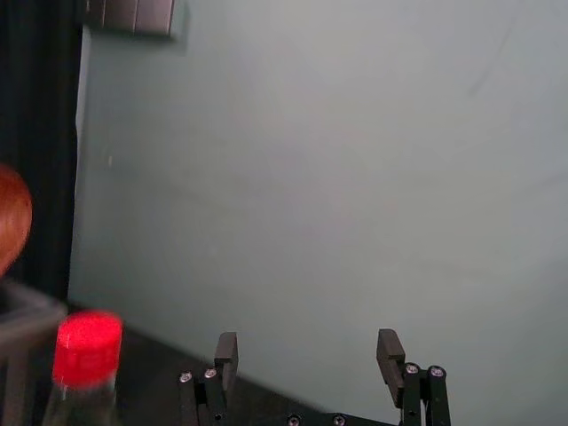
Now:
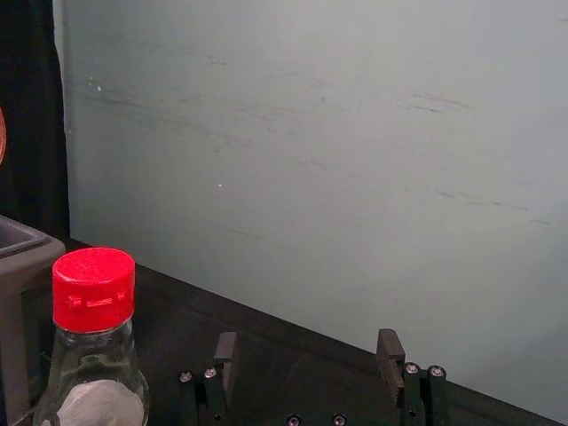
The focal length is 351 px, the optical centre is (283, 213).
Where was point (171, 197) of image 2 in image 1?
[169, 260]
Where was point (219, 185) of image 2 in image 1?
[215, 249]
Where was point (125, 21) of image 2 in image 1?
[137, 104]
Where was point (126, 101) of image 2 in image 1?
[133, 171]
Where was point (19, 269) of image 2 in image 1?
[28, 332]
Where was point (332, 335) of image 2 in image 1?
[324, 403]
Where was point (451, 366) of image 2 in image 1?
out of view
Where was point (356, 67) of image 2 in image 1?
[339, 144]
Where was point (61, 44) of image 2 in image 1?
[79, 122]
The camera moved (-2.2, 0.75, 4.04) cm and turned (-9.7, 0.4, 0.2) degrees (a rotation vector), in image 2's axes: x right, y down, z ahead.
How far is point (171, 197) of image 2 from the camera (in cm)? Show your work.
In image 1: (169, 260)
Lens distortion: small
With the camera's turn undone = (169, 260) rotated by (9.7, -0.4, -0.2) degrees = (167, 201)
Disparity in x = 167 − 171 = -4 px, too small to triangulate
Depth ≈ 77.4 cm
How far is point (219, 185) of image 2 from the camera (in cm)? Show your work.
In image 1: (215, 249)
Lens distortion: small
With the camera's turn undone = (215, 249) rotated by (9.7, -0.4, -0.2) degrees = (213, 190)
Disparity in x = 213 − 219 = -6 px, too small to triangulate
Depth ≈ 72.7 cm
